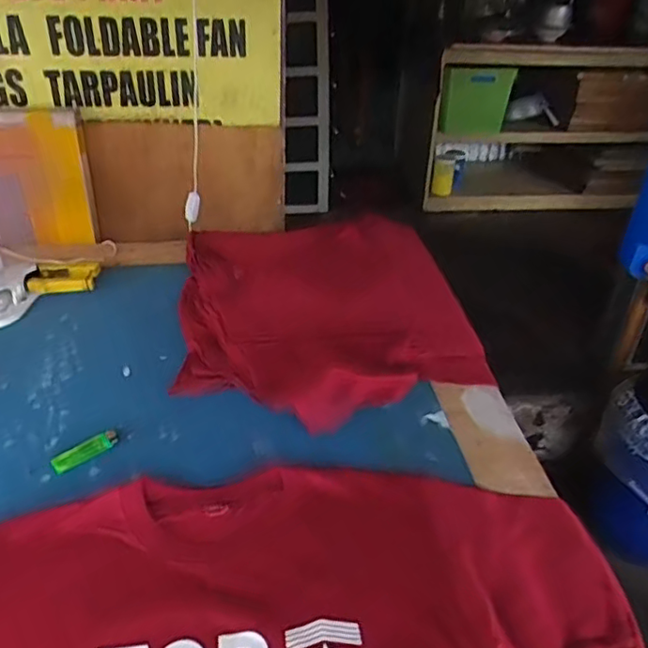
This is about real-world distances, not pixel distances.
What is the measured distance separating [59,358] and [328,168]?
1.66 m

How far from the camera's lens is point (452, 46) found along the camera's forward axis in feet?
6.49

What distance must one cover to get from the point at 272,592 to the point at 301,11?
1908mm

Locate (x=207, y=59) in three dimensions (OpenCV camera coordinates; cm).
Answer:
(-20.7, -46.8, 108.5)

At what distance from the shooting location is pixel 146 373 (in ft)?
2.77

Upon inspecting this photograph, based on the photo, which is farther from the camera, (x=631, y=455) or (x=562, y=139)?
(x=562, y=139)

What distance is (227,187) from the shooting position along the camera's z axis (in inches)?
48.22

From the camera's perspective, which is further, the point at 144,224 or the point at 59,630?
the point at 144,224

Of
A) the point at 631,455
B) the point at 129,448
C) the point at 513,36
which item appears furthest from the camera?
the point at 513,36

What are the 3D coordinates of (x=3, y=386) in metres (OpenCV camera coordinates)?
(-0.430, 0.084, 0.822)

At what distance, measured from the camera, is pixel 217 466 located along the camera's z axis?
731mm

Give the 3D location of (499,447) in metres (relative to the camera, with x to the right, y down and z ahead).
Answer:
(0.212, 0.149, 0.741)

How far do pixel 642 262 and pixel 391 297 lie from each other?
0.64 metres

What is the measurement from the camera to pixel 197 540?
2.066ft

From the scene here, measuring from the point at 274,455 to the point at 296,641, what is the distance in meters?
0.23

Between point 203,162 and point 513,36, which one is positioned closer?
point 203,162

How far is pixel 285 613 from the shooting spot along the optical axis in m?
0.57

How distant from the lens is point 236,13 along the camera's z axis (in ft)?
3.45

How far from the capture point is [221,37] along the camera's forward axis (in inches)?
42.14

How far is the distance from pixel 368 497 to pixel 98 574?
0.28 meters

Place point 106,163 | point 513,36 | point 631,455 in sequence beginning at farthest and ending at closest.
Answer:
point 513,36 > point 631,455 > point 106,163

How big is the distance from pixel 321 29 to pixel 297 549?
1.84 m

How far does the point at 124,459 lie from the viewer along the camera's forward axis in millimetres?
728
